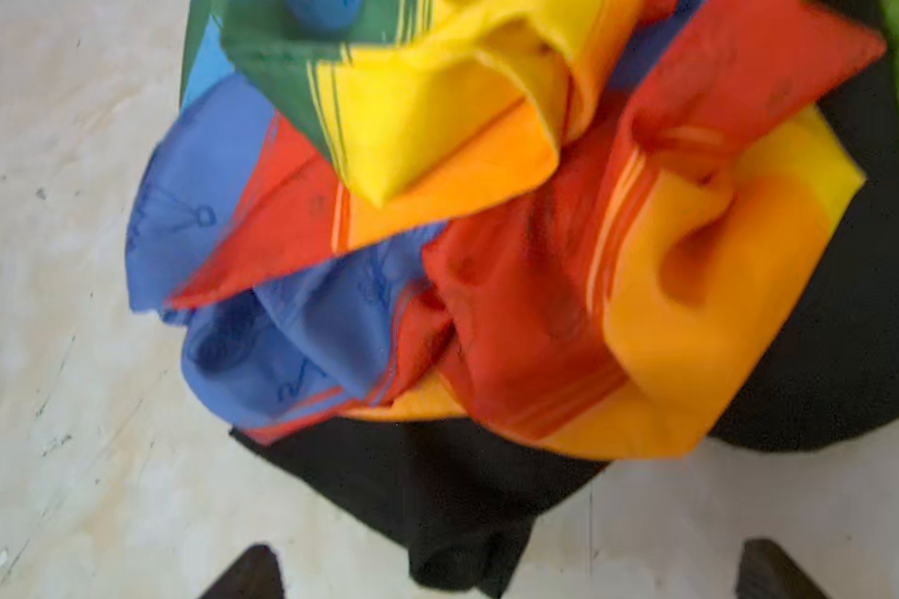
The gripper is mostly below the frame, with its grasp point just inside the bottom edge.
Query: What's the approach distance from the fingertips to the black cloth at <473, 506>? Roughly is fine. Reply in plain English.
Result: To be level with the black cloth at <473, 506>, the gripper must still advance 6 cm.
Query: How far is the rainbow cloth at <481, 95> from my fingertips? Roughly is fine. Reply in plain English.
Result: The distance separating the rainbow cloth at <481, 95> from the fingertips is 8 cm.
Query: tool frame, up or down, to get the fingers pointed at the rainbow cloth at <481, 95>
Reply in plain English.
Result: In gripper coordinates, the vertical direction toward the rainbow cloth at <481, 95> is up.
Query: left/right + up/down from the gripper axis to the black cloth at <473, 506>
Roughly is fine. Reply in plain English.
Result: To center the black cloth at <473, 506> on the tool axis, the gripper moves 1 cm left and 5 cm down.
